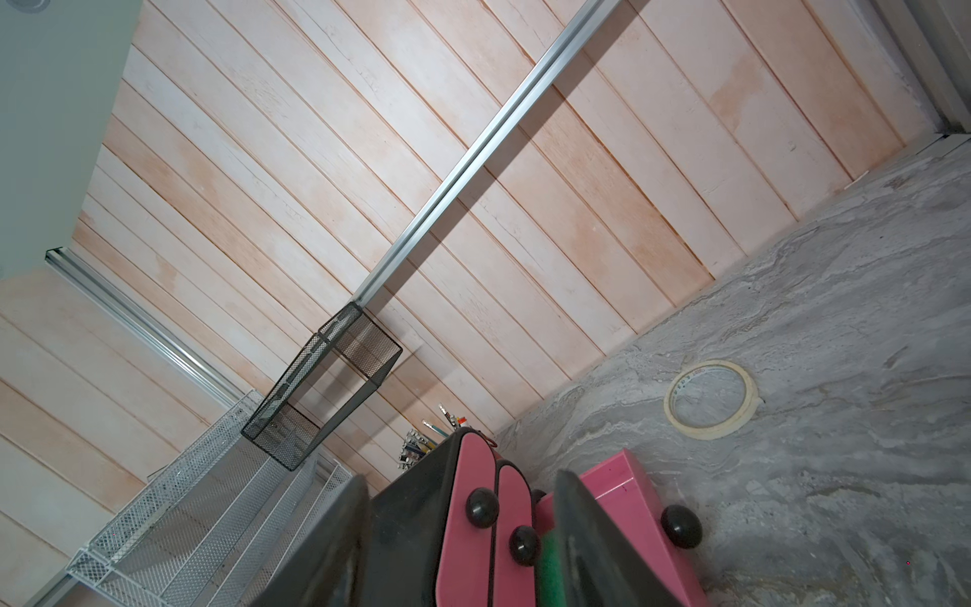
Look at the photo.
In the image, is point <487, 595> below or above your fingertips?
Below.
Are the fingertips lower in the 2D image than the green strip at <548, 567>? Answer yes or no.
No.
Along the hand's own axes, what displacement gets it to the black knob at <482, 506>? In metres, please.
right by 0.013, down by 0.205, forward by 0.134
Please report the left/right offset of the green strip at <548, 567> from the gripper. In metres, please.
right by 0.082
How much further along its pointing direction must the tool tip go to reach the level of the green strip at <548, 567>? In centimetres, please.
13.1
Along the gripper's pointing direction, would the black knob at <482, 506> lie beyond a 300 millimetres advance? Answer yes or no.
No.
